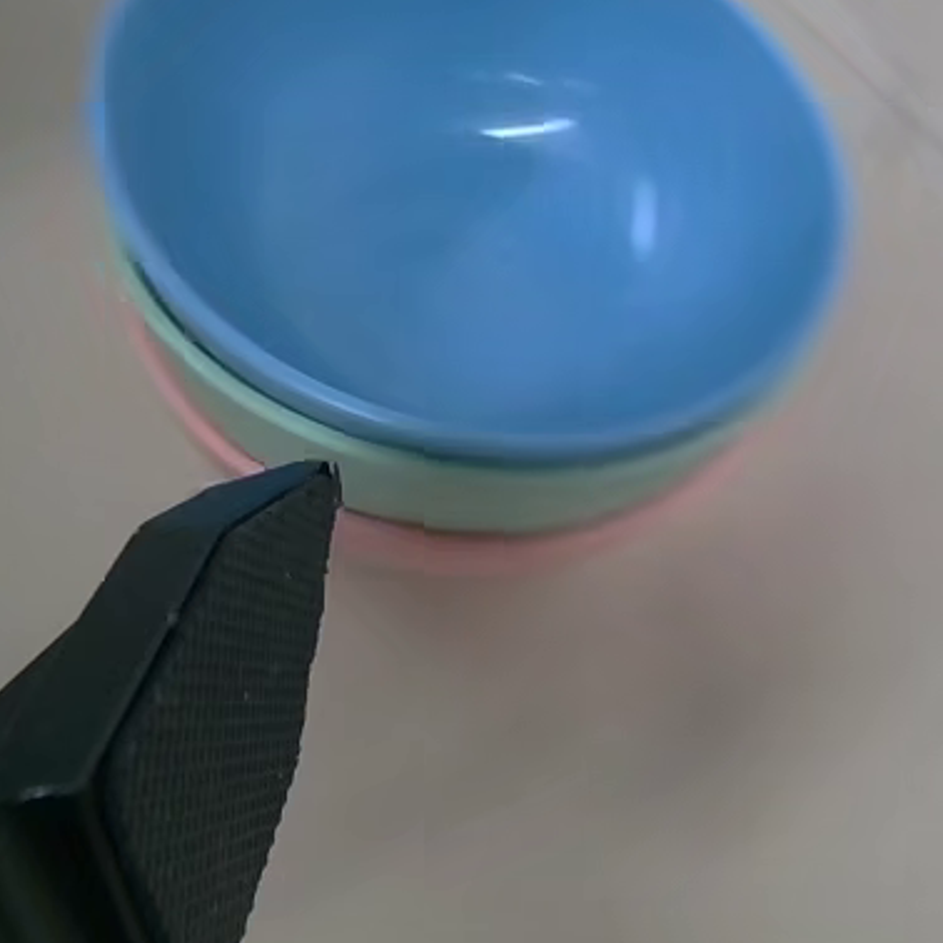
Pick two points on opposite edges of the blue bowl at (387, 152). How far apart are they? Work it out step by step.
Real span ≈ 14.5 cm
Edge pixels: (96, 90), (843, 250)
Apparent span = √((843 − 96)² + (250 − 90)²) = 764 px
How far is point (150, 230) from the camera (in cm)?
18.0
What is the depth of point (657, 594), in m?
0.232
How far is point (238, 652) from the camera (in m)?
0.074
